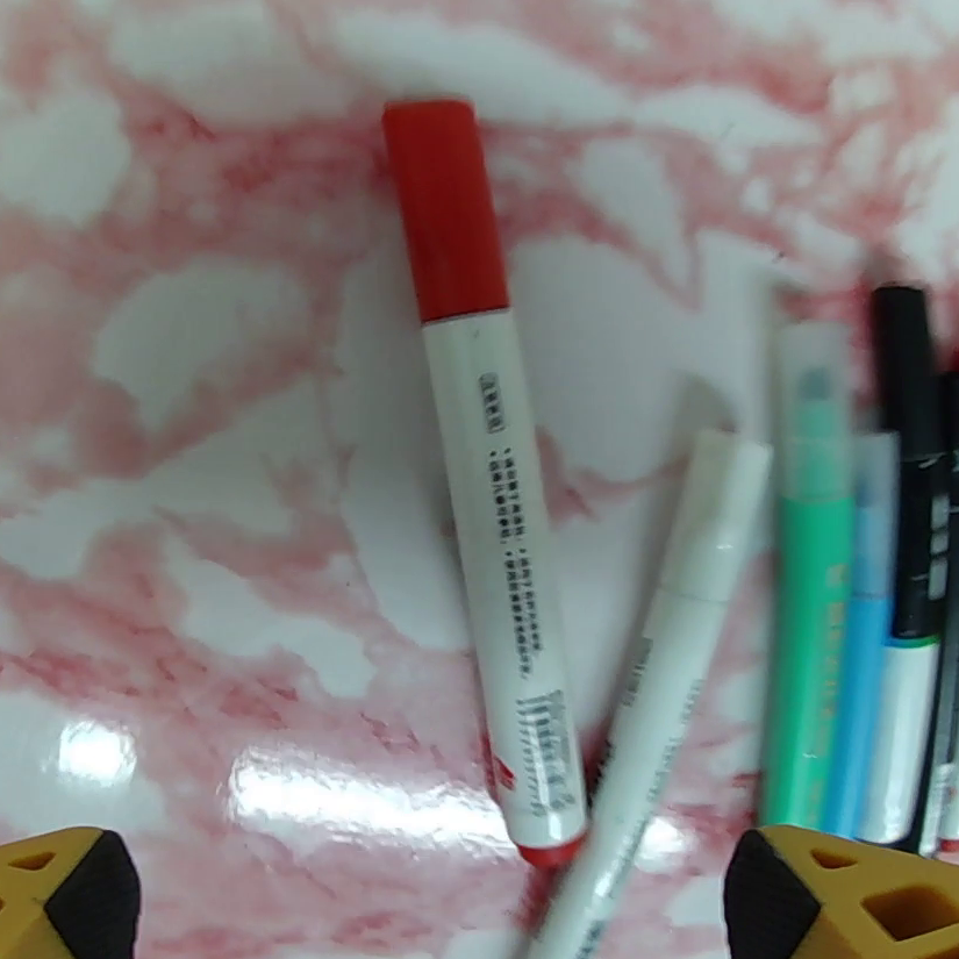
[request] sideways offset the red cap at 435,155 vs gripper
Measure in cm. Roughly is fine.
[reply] About 1 centimetre to the right, I think.
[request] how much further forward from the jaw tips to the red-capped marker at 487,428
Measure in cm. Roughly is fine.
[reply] 6 centimetres from the fingertips.
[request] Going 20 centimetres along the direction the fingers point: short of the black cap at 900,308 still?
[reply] No
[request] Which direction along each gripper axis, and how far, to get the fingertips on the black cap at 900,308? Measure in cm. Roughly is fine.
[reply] The gripper should go 11 centimetres to the right, 5 centimetres up and 8 centimetres forward.
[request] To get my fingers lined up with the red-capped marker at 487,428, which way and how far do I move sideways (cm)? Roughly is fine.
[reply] Around 2 centimetres to the right.
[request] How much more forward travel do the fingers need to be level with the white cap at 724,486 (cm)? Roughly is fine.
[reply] Looks like 6 centimetres.
